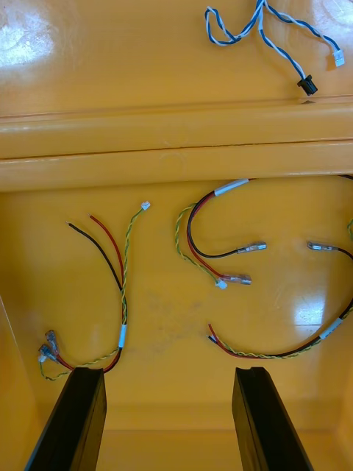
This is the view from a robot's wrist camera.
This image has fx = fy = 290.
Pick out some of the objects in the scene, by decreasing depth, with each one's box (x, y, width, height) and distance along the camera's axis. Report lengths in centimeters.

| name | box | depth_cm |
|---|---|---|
| red and black wire harness | [40, 215, 84, 158] | 26.0 |
| blue and white twisted cable | [205, 0, 140, 94] | 17.0 |

